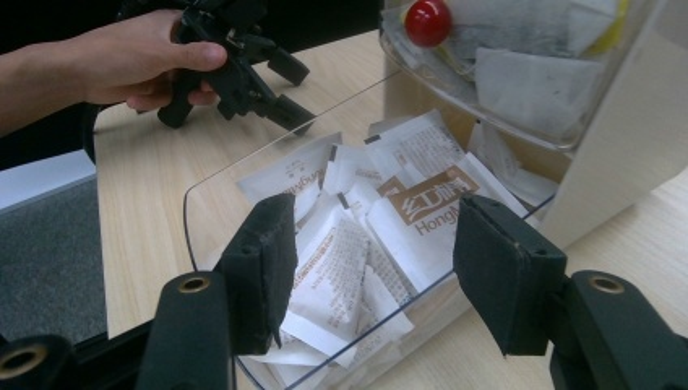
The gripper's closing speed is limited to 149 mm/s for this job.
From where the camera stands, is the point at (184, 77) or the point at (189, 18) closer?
point at (189, 18)

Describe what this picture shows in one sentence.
A gripper's two dark jaws are held over a clear bin of white paper packets with brown print, while a person's hand holds a black device nearby.

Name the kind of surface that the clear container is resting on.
It rests on a light tabletop with a wood-grain look.

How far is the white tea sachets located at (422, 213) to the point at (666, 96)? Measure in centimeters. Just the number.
10.1

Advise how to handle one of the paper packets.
Pinch it gently by an edge so that the paper doesn't tear.

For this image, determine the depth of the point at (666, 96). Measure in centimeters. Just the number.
13.0

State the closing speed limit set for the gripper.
The closing speed limit is 149 mm/s.

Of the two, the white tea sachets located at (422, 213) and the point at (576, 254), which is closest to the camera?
white tea sachets located at (422, 213)

